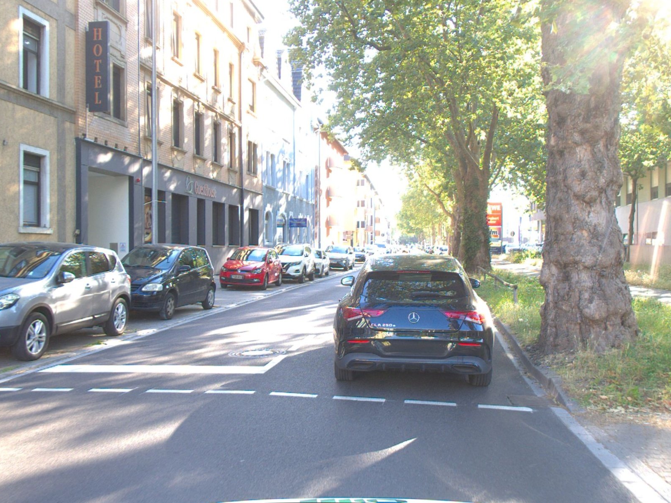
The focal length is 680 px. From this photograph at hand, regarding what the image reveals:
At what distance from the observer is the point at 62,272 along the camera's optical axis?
1050cm

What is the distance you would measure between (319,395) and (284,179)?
4100 centimetres

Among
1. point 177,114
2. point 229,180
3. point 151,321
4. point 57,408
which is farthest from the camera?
point 229,180

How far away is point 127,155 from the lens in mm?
22101

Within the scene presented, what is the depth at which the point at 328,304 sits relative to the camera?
59.2ft

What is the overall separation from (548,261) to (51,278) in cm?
711

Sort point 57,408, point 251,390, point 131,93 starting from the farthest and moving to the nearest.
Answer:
1. point 131,93
2. point 251,390
3. point 57,408

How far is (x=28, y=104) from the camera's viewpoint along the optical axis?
17.0 meters

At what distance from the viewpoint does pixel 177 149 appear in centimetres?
2686

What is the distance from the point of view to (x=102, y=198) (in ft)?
75.0

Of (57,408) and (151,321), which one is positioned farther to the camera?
(151,321)

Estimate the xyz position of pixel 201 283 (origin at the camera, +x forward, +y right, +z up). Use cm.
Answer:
(1624, -322, -74)

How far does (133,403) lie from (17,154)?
1194cm

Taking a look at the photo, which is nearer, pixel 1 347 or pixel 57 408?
pixel 57 408

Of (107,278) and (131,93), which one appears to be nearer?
(107,278)

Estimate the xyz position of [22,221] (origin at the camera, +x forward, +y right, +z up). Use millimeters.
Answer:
(16743, -7830, 729)

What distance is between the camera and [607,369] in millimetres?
7645

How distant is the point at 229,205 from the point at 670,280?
2032 centimetres

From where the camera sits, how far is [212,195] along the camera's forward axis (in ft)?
102

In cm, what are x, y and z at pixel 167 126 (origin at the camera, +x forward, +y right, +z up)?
(2608, -652, 462)

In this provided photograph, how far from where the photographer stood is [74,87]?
756 inches

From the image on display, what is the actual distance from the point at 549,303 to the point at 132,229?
16.7 m

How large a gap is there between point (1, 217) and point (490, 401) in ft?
43.7
